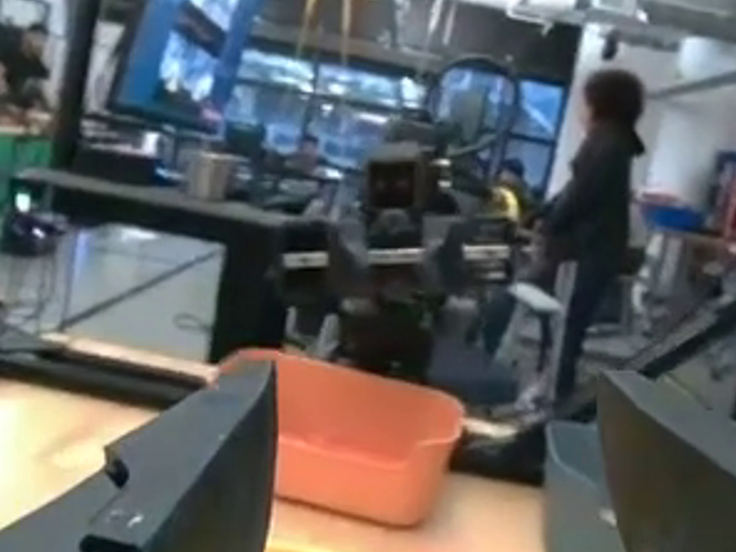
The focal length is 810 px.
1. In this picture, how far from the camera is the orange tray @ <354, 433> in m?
0.74 m
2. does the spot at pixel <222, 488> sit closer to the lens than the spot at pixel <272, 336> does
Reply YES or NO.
YES
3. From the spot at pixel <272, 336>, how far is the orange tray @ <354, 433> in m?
0.70 m
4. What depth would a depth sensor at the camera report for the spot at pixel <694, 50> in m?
5.45 m
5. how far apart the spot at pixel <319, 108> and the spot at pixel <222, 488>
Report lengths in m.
4.92 m
